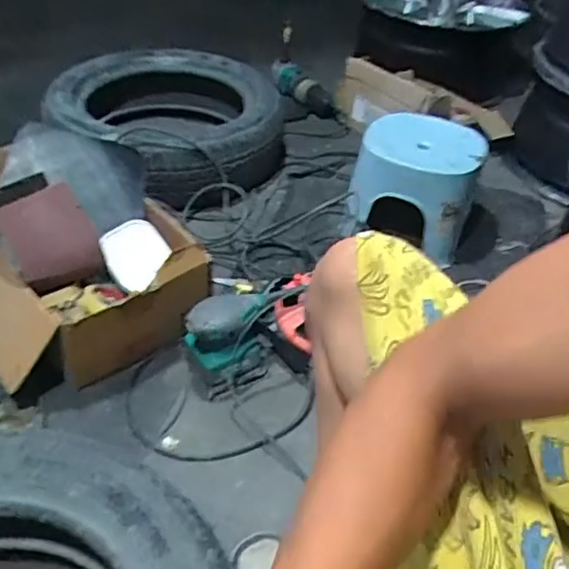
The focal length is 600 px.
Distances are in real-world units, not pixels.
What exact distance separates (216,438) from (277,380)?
14.0cm

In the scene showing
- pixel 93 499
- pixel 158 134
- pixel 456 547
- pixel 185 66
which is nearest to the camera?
pixel 456 547

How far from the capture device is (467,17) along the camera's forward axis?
160.9 centimetres

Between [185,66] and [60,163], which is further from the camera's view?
[185,66]

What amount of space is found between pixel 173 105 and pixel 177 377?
0.859m

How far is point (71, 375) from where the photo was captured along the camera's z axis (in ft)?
2.805

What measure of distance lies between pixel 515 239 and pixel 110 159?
842 mm

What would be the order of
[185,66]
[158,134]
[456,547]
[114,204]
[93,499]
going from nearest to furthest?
[456,547] → [93,499] → [114,204] → [158,134] → [185,66]

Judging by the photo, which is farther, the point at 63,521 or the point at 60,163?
the point at 60,163

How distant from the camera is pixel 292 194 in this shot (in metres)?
1.322

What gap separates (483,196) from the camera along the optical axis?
1338 mm

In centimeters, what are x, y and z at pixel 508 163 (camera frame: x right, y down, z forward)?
(51.1, -27.6, 136.0)

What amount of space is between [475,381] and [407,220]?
2.874ft

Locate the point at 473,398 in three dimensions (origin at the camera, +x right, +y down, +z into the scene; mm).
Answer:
(96, 58, 302)

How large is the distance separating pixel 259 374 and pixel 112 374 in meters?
0.220

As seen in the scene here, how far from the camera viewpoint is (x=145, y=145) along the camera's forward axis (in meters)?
1.160

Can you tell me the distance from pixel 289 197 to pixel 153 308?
0.534 m

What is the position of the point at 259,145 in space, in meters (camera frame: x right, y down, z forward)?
(-0.053, -0.295, 1.261)

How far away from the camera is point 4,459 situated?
63.2 cm

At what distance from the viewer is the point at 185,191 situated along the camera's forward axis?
3.968 feet

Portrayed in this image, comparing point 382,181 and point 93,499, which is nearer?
point 93,499

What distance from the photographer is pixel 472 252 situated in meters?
1.196

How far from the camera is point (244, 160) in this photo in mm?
1215
